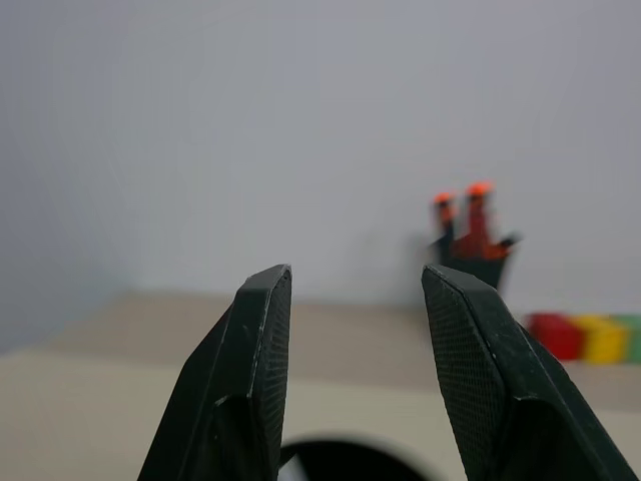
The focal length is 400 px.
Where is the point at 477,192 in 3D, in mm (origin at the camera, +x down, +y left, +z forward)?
(-52, -169, 426)

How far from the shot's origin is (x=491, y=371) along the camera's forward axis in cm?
6.2

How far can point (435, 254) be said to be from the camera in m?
0.431

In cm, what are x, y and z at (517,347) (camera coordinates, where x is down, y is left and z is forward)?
(1.7, -3.2, 6.4)

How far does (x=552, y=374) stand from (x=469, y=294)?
20 mm

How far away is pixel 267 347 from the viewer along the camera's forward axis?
0.232 feet

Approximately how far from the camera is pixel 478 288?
7.9cm

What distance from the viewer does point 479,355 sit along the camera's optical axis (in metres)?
0.066

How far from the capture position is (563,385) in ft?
0.200

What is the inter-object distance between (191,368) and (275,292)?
23mm

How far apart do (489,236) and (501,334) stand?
1.249 feet

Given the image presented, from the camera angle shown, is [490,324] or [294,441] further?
[294,441]

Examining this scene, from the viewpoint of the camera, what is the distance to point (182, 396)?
0.206 feet

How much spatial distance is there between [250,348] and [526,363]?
0.044 meters

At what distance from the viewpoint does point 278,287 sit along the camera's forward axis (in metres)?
0.086

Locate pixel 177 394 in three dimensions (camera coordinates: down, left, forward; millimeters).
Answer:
(25, 23, 63)

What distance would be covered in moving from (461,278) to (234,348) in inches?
2.02

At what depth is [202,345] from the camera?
6.9 centimetres
